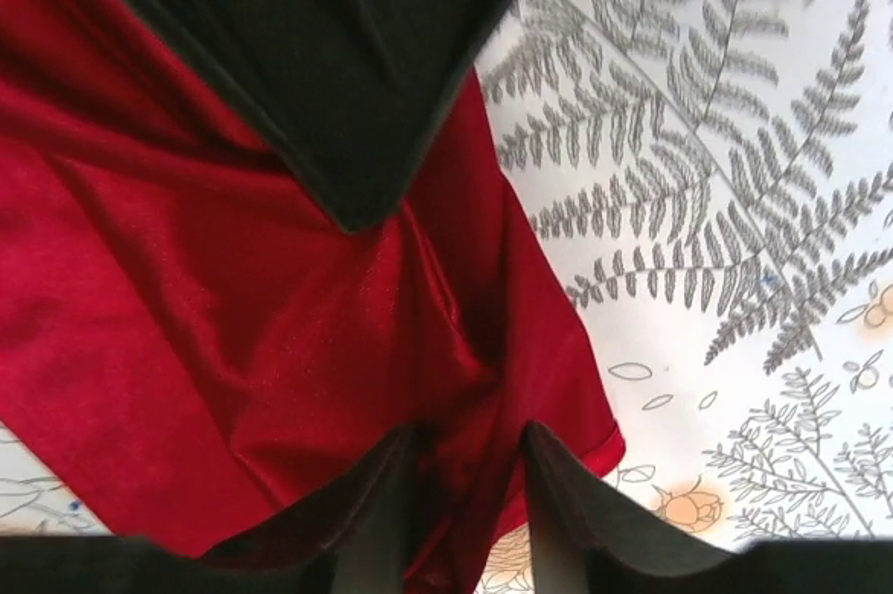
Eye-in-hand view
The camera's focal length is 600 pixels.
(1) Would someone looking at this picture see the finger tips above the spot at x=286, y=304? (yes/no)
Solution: no
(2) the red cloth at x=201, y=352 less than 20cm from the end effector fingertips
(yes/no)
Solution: yes
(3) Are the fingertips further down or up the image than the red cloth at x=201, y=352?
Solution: down
